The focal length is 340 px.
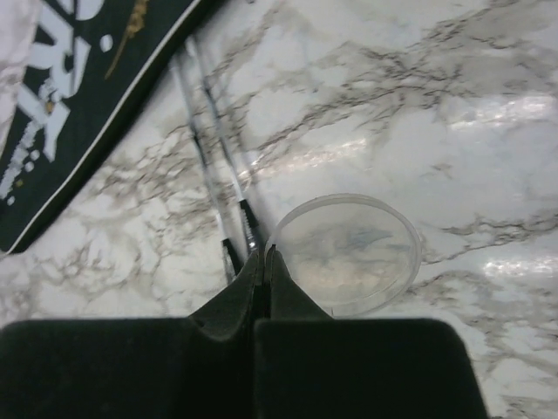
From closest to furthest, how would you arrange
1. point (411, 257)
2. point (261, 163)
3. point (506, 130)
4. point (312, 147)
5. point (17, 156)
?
point (506, 130)
point (411, 257)
point (312, 147)
point (261, 163)
point (17, 156)

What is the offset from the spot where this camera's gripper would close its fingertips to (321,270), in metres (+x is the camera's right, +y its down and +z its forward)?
(0.042, 0.034, 0.164)

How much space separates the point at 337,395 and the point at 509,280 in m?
0.28

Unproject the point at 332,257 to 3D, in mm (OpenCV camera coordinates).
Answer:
(46, 41, 309)

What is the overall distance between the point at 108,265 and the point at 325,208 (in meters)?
0.33

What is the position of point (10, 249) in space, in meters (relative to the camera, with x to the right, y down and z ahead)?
(-0.426, 0.059, 0.531)

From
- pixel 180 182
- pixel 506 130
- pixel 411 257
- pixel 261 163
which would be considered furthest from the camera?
pixel 180 182

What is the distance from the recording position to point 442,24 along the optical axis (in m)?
0.25

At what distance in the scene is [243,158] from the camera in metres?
0.34

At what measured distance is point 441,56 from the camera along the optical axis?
0.834ft

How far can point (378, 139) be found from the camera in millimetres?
283

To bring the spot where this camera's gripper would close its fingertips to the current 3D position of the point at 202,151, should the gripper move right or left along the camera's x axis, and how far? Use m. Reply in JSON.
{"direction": "left", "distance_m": 0.078}

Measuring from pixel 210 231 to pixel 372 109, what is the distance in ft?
0.69

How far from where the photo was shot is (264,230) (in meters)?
0.34

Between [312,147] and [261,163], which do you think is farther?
[261,163]

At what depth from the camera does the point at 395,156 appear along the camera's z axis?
0.28 m

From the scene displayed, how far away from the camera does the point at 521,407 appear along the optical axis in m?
0.27

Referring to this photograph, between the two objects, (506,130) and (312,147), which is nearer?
(506,130)

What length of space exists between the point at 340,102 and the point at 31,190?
1.539 feet

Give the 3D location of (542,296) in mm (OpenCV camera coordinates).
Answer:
(192, 62, 248)

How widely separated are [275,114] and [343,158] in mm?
78

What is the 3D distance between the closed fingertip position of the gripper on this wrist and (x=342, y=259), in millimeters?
169

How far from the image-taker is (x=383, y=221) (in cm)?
29.0

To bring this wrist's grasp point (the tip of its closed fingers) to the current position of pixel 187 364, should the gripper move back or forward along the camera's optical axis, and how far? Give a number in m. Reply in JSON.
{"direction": "back", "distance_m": 0.113}

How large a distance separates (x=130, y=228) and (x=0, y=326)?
1.439ft

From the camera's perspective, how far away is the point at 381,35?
0.888ft
